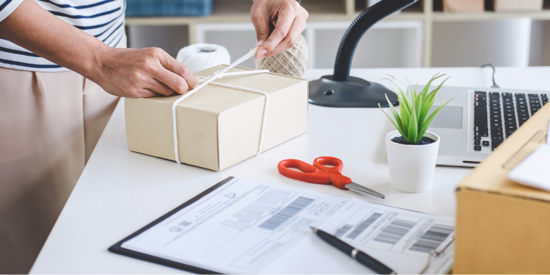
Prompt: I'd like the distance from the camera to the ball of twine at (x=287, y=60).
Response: Around 114.4 centimeters

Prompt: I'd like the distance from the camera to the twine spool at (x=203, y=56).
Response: Around 110.6 centimeters

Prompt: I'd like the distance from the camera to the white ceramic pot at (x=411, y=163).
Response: Around 78.1 centimeters

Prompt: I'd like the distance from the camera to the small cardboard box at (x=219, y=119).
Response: Around 81.4 centimeters

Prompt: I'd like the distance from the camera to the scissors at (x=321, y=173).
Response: Around 82.0 centimeters

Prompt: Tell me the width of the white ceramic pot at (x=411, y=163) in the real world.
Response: Around 6.8 centimeters

